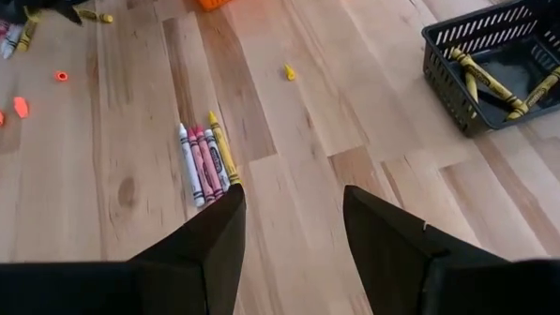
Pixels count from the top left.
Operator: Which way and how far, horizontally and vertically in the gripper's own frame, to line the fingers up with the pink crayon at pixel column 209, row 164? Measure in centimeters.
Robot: 7.0 to the left; 6.5 down
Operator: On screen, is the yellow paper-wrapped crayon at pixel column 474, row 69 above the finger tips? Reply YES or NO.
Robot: YES
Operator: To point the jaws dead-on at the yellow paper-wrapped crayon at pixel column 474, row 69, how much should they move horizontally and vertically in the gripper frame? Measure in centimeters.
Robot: 18.9 to the right; 2.2 up
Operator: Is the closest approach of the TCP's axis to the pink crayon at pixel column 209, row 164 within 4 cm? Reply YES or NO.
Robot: NO
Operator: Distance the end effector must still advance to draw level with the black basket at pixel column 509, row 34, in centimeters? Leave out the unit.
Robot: 23.3
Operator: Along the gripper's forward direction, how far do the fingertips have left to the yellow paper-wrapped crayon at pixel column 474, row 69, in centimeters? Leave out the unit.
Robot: 20.8
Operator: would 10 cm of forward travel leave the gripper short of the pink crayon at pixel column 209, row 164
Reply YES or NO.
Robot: YES
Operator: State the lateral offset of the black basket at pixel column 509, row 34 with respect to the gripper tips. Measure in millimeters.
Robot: 234 to the right
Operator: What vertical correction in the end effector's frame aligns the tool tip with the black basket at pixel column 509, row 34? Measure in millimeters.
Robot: 55 up
